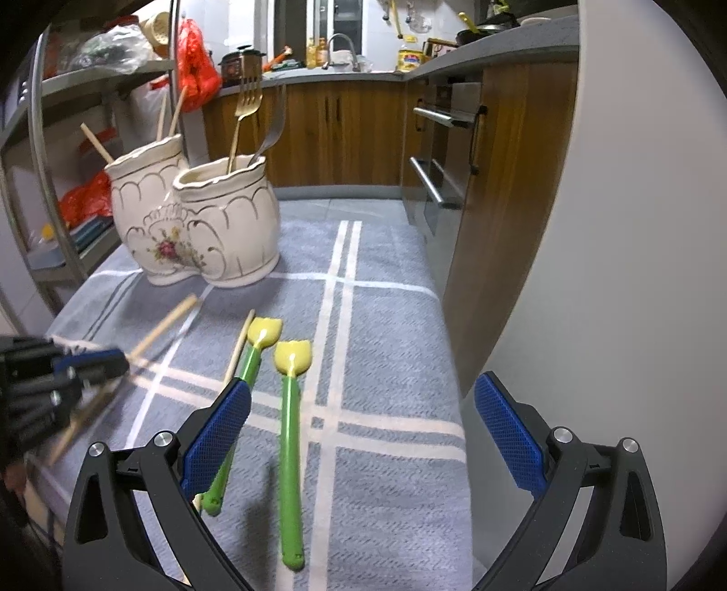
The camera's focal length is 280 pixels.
please estimate depth for the surface at x=570, y=257
13.0 cm

Need depth of the surface at x=493, y=329 from the camera.
45.0 cm

Can you tell me whether the surface at x=249, y=212 or the surface at x=302, y=213 is closer to the camera?
The surface at x=249, y=212

Checking: how far is the surface at x=567, y=190 from my camera right now?
12.3 cm

